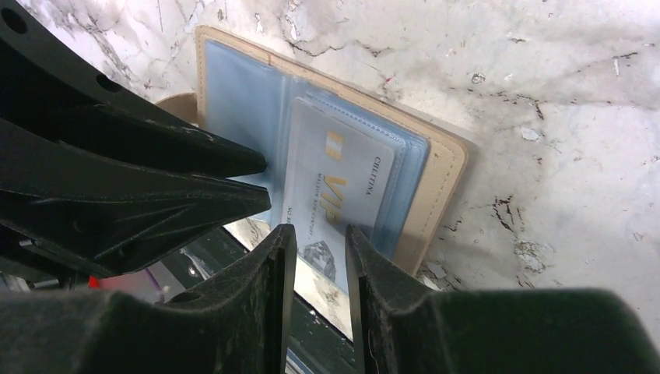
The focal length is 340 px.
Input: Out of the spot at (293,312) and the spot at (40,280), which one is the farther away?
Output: The spot at (293,312).
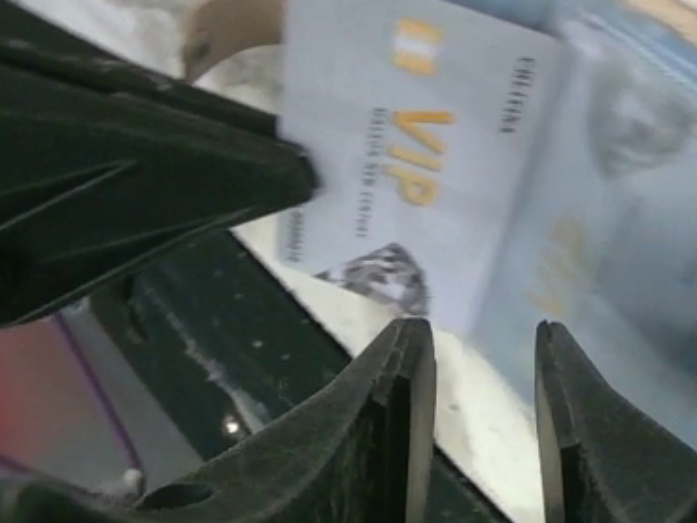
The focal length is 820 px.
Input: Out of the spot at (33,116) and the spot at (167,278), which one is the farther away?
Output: The spot at (167,278).
